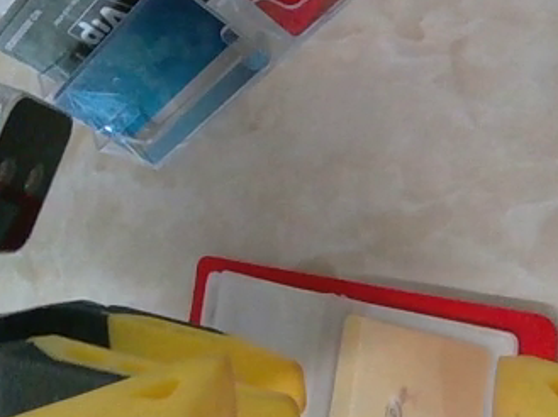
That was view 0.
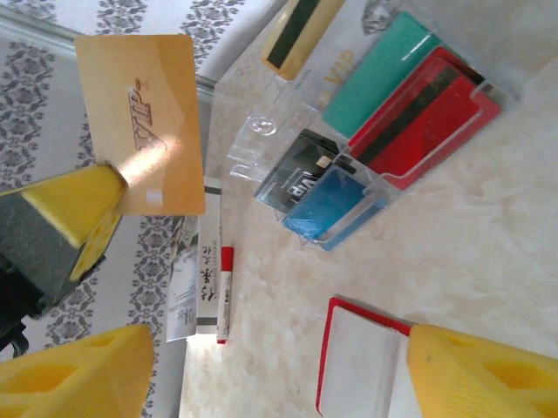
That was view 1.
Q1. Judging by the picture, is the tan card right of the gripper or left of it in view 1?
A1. Left.

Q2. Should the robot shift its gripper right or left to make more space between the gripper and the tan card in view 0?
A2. Left.

